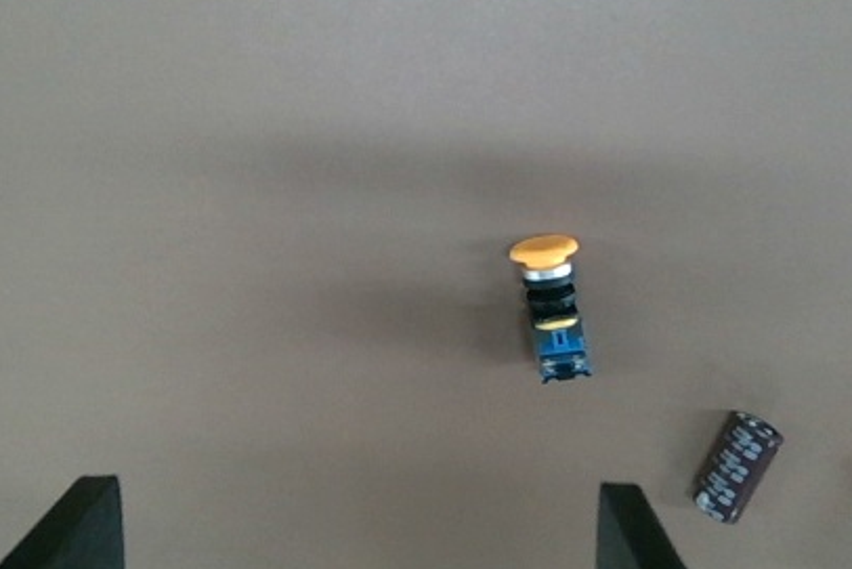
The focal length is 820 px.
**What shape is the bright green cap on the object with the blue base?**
The cap is not green; it is orange-yellow and rounded.

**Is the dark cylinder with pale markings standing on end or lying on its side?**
Lying on its side

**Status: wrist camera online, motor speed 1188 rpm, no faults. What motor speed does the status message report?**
1188 rpm

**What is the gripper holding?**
Nothing

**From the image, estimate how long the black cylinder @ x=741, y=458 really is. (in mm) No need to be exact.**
66 mm.

